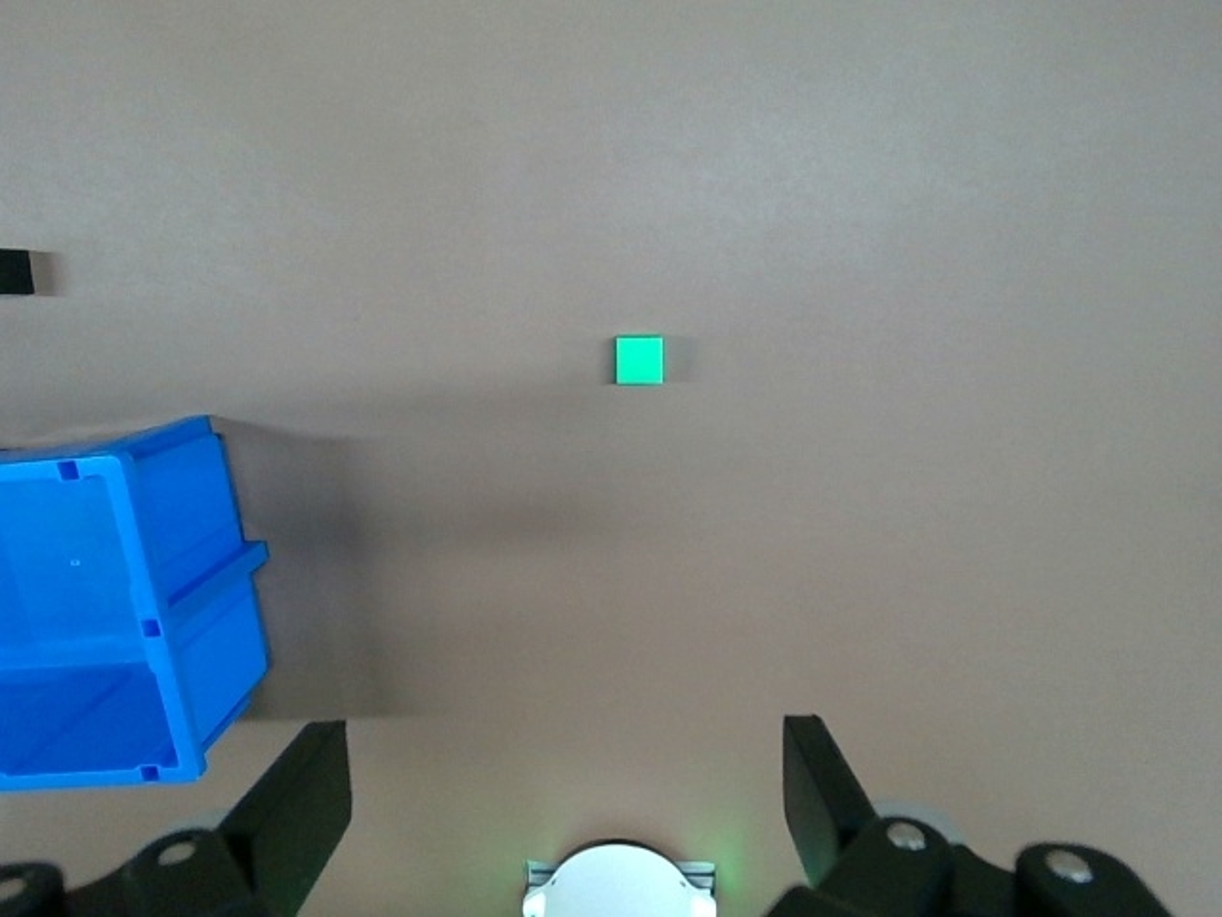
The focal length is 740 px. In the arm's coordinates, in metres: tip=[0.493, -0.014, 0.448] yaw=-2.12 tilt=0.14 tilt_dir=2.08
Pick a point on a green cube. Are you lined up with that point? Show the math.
Green cube: pixel (642, 352)
Going straight down, the gripper lands at: (634, 404)
Error right in the image ≈ 0.006 m
Error up in the image ≈ 0.045 m
Image right, in the arm's axes = (cos(yaw), sin(yaw)) = (cos(-2.12), sin(-2.12)) = (-0.522, -0.853)
Image up, in the arm's axes = (-sin(yaw), cos(yaw)) = (0.853, -0.522)
Move = error right · image right + error up · image up = 0.006 · (-0.522, -0.853) + 0.045 · (0.853, -0.522) = (0.035, -0.029) m
New position = tip + move = (0.493, -0.014) + (0.035, -0.029) = (0.528, -0.043) m
Distance to move = √(0.035² + (-0.029)²) = 0.045 m
Lined up (within 0.02 m)? 0.045 ≥ 0.02, so no
